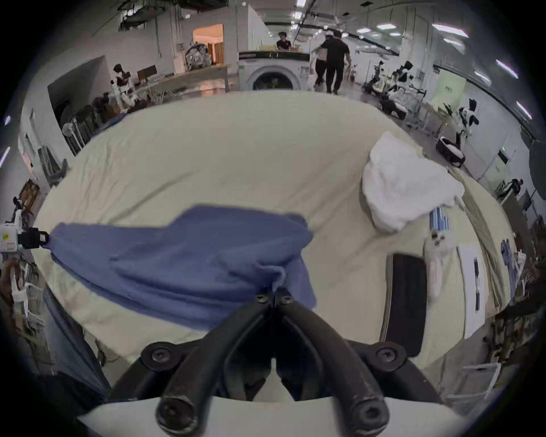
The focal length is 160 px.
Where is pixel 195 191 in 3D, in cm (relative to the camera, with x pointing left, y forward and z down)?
(14.6, 28.1, -5.1)

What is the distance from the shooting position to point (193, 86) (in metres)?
3.642

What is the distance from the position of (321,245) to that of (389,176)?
8.68 inches

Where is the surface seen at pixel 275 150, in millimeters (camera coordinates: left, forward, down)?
(-5, 347, -156)

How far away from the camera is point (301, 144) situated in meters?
0.362

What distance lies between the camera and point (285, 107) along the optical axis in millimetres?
517

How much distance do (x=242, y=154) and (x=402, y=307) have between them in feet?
1.351

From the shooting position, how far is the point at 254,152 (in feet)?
1.121

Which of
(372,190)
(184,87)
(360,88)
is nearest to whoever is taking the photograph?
(372,190)

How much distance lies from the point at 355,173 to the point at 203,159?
33.7 centimetres

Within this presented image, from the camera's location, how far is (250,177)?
0.978 ft

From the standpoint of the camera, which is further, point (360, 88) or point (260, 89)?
point (360, 88)

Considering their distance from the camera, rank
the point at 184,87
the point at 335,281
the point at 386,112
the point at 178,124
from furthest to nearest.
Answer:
the point at 184,87 → the point at 386,112 → the point at 178,124 → the point at 335,281

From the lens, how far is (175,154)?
1.147 ft

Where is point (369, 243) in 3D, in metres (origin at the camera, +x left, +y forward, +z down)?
(-0.152, 0.224, 0.039)

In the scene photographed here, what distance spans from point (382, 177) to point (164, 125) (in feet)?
2.392

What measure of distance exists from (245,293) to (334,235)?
5.90 inches

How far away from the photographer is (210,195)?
0.905ft

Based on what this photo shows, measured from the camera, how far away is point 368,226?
239mm

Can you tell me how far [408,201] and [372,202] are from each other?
0.092 meters

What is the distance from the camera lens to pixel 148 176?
309 mm

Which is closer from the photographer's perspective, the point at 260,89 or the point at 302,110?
the point at 302,110
